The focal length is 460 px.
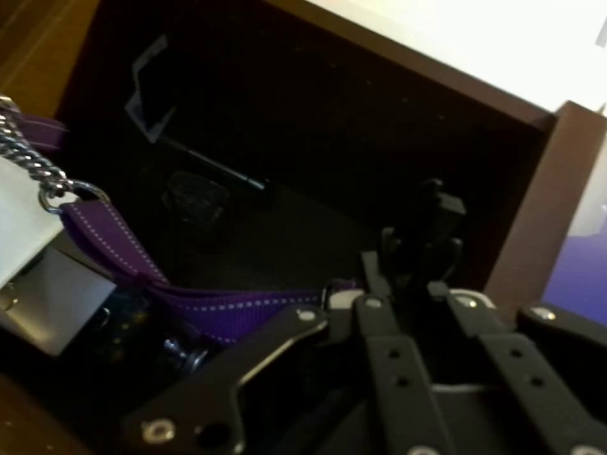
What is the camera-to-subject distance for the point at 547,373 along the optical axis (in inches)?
3.53

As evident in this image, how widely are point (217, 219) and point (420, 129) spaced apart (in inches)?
13.48

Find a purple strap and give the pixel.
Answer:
(245, 307)

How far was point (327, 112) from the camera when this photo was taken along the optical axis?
44.0 cm

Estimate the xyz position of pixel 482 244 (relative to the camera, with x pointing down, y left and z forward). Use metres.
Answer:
(0.012, -0.127, 0.328)

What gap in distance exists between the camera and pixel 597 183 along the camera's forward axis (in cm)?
34.9

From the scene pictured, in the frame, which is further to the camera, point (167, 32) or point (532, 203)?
point (167, 32)

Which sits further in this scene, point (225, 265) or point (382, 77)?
point (225, 265)

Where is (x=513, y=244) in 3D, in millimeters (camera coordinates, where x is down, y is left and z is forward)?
(11, -131, 288)

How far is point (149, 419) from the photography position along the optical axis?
8.5 centimetres

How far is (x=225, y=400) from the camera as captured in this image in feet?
0.294

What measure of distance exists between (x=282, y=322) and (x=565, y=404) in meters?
0.063

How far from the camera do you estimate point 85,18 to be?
359 millimetres

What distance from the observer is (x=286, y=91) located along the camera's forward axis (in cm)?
44.3

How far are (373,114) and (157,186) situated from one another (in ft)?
1.053

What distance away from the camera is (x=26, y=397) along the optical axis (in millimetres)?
361

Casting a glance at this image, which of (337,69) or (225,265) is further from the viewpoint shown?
(225,265)

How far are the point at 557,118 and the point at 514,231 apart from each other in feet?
0.288
